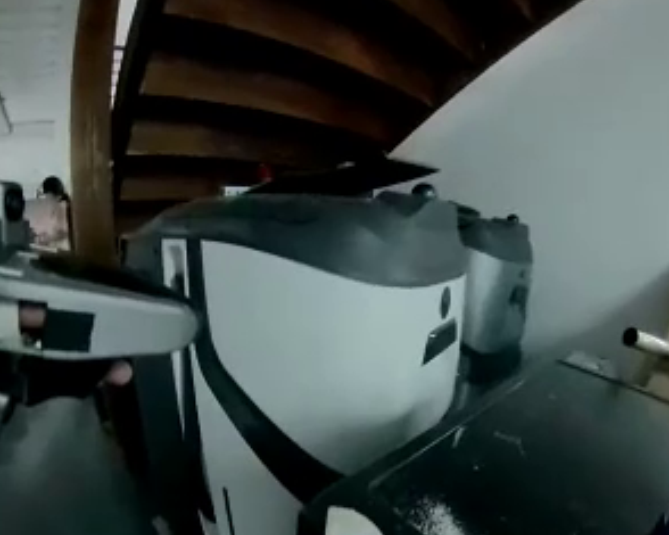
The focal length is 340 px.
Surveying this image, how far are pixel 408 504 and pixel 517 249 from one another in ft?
3.357

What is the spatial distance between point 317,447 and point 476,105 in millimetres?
1554

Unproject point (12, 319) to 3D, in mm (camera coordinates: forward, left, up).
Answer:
(116, 138, -13)

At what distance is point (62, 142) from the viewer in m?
3.974

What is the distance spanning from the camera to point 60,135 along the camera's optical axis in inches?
155.33

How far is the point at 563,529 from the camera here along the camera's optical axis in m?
0.166

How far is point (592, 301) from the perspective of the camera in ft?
3.855

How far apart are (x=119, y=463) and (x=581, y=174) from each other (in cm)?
228.3

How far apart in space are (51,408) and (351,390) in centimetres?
226.7

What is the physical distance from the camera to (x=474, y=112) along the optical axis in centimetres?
148.2

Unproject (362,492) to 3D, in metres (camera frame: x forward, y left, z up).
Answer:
(0.206, -0.021, -0.156)

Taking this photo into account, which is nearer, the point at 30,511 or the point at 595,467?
the point at 595,467

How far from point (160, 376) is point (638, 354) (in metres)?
1.558

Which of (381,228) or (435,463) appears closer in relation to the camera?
(435,463)

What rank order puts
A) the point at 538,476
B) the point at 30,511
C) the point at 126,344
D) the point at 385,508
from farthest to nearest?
the point at 30,511 > the point at 538,476 > the point at 385,508 > the point at 126,344

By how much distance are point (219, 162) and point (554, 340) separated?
161.8 cm

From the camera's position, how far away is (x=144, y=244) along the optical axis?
1.943ft

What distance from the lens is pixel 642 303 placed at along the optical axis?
104.0cm

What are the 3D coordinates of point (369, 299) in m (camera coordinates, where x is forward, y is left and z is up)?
(0.422, -0.043, -0.038)

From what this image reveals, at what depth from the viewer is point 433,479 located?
0.222 meters

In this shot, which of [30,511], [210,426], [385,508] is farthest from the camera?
[30,511]

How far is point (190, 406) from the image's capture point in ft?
1.727

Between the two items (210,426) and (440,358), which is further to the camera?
(440,358)
